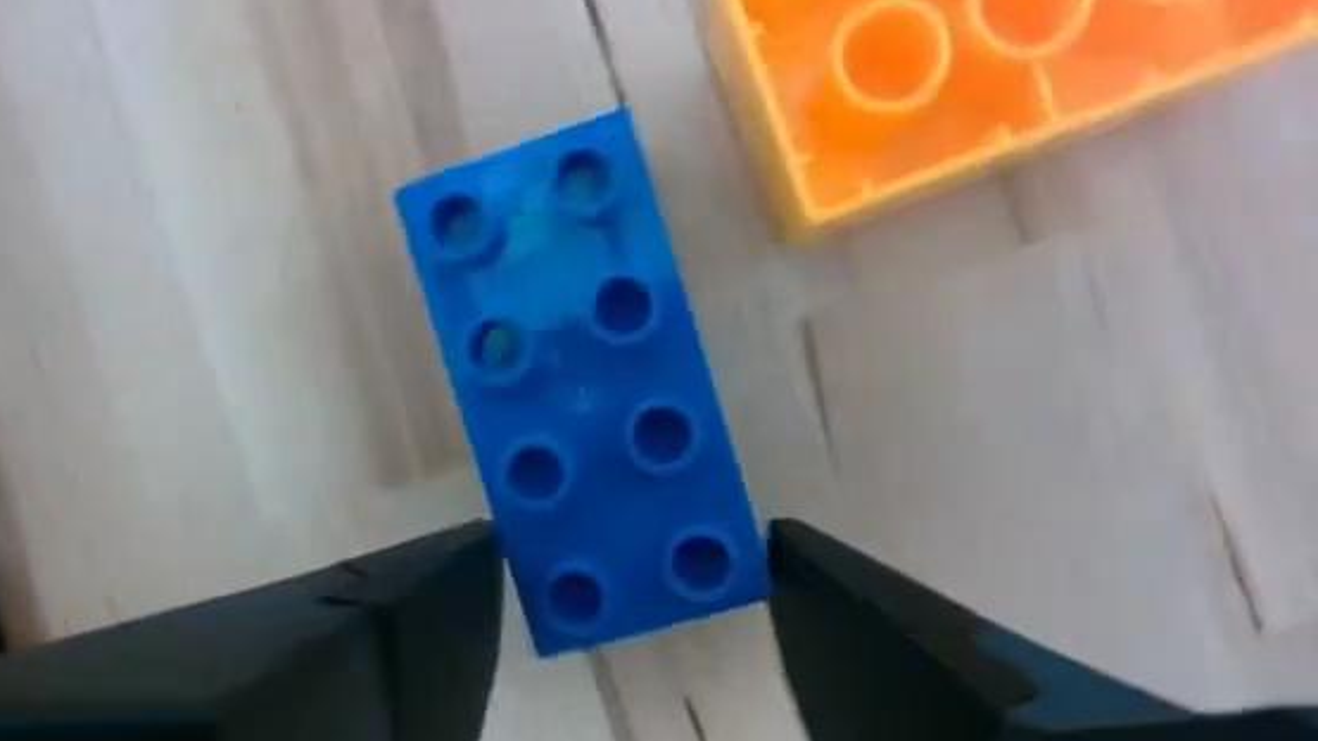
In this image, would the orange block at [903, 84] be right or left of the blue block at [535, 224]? right
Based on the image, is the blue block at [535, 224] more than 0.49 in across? yes
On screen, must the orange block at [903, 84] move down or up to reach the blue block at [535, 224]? down
